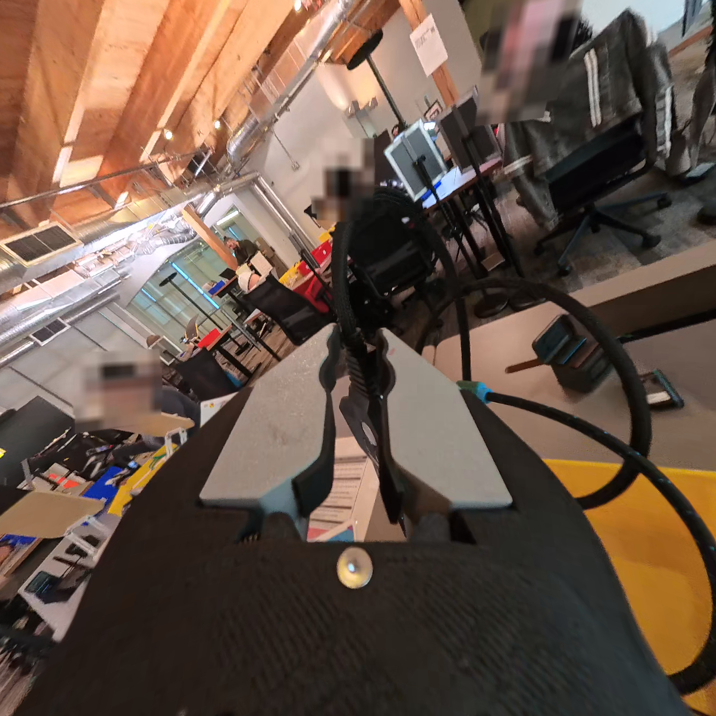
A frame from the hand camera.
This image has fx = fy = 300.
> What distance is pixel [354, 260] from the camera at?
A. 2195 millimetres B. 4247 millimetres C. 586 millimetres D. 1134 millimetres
A
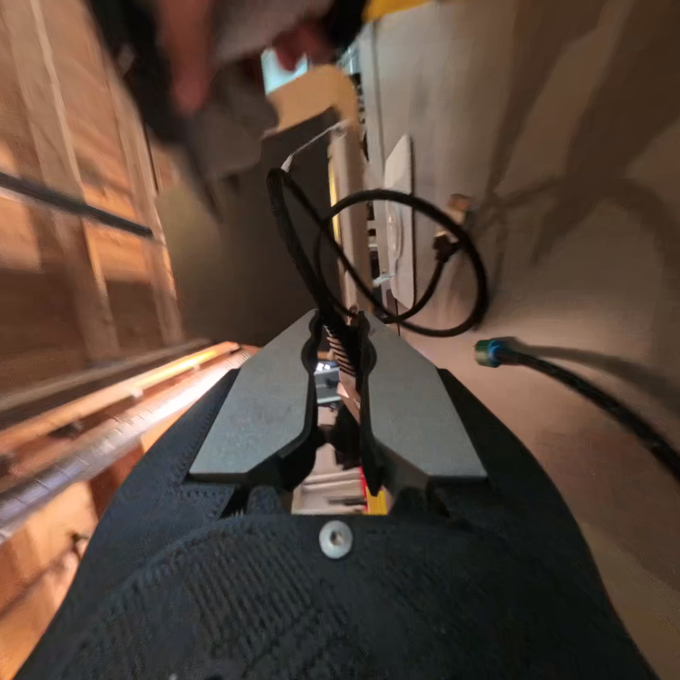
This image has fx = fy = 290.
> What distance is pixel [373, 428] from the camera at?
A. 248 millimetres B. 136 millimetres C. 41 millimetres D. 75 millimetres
D
